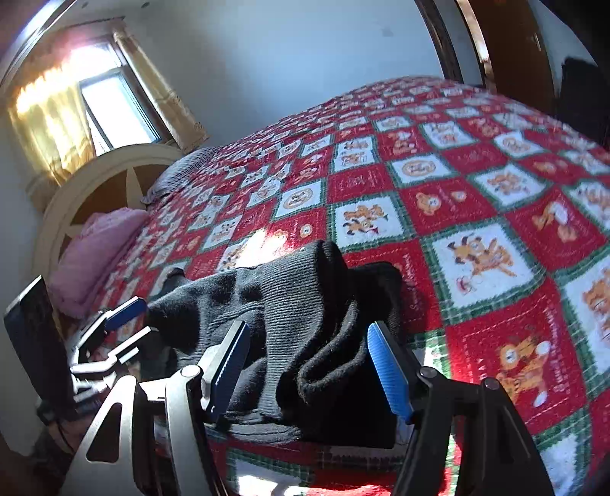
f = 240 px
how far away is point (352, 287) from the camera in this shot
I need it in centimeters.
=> 15.9
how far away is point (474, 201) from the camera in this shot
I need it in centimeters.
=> 20.2
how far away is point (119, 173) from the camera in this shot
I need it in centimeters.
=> 107.4
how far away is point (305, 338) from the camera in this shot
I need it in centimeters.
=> 14.0
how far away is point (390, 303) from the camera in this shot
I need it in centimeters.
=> 15.5
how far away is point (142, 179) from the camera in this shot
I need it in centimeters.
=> 125.5
